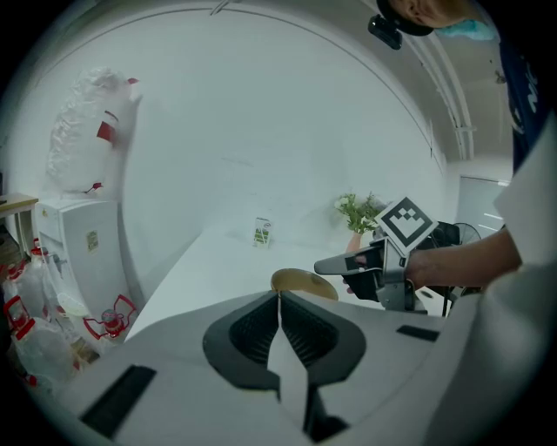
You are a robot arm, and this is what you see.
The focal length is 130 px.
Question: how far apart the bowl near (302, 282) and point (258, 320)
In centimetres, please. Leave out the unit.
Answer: 17.3

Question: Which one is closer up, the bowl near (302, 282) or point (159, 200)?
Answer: bowl near (302, 282)

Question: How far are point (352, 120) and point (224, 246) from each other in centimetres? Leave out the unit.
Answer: 91.5

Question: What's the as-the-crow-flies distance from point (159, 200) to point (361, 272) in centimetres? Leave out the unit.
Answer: 67.3

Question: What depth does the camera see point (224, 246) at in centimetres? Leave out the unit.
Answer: 41.9

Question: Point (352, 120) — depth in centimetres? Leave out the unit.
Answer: 57.2

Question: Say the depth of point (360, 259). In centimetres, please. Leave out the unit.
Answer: 17.4

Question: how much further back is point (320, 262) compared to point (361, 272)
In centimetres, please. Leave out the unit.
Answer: 4.9

